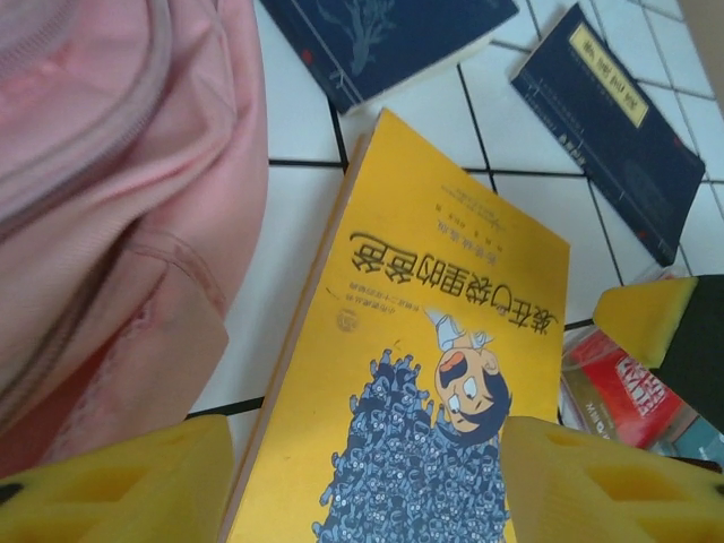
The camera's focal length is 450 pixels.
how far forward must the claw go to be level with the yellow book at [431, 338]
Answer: roughly 3.8 in
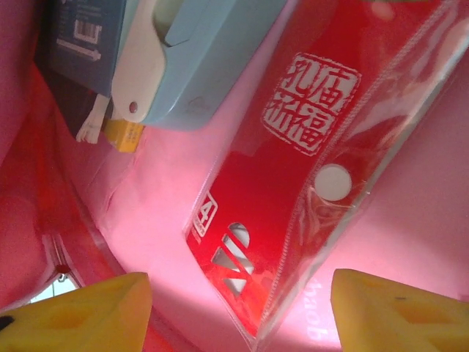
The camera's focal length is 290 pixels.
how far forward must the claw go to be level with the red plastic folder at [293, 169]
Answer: roughly 1.8 in
